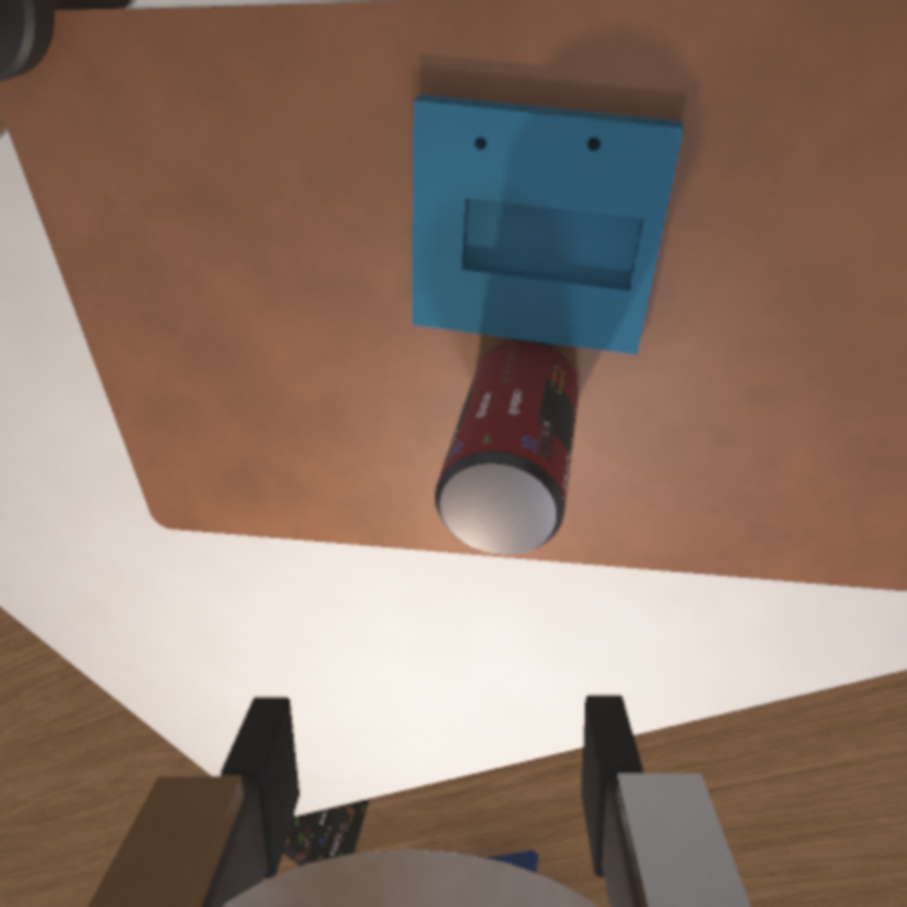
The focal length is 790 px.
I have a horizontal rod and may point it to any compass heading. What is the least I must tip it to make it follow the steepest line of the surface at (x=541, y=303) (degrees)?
About 0 deg.

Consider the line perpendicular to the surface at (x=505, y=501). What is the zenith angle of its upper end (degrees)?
About 0 deg.

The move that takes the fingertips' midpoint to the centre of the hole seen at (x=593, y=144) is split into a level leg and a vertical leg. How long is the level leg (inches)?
About 2.0 inches.

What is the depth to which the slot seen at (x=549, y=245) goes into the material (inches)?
About 0.4 inches.

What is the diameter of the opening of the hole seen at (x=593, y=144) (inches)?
About 0.3 inches.

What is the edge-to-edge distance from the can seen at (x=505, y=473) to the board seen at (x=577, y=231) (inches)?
About 0.2 inches.

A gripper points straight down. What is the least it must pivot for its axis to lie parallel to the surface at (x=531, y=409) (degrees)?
About 0 deg.

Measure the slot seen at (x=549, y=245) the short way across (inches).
About 1.6 inches.

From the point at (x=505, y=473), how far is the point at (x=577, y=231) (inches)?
About 5.6 inches.

